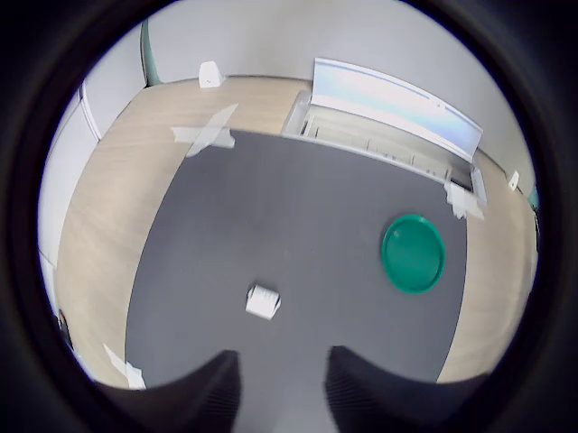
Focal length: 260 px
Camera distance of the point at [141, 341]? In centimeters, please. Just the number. 20.5
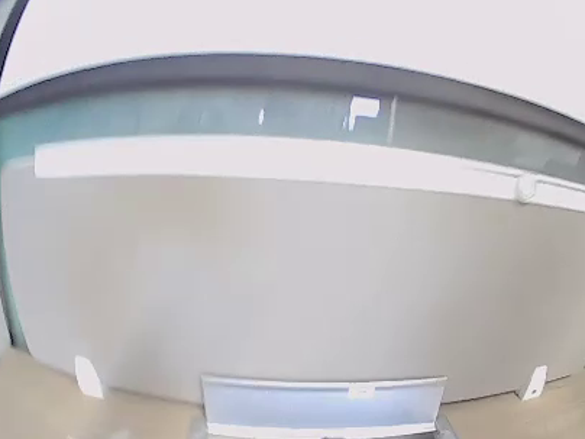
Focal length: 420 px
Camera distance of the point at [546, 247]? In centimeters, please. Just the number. 43.1
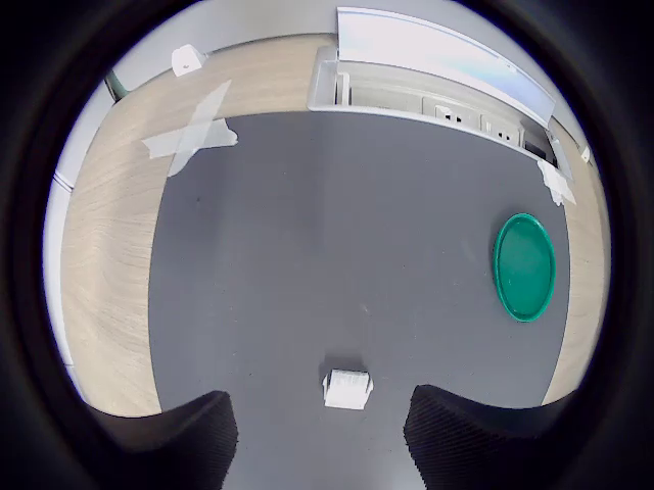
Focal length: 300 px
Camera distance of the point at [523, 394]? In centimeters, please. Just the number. 15.2
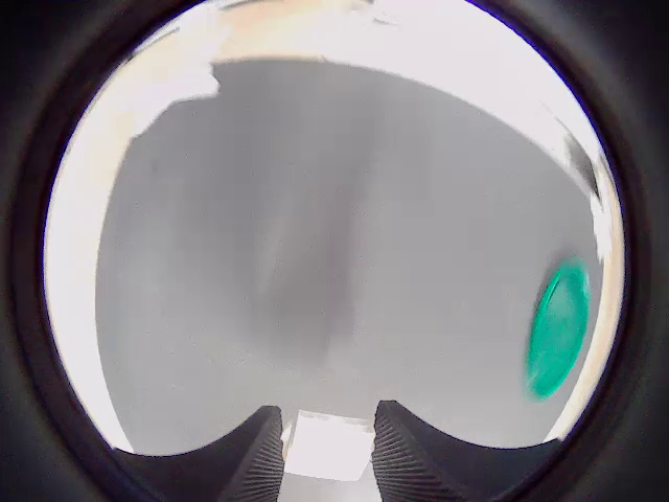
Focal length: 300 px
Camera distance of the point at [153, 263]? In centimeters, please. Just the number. 11.1
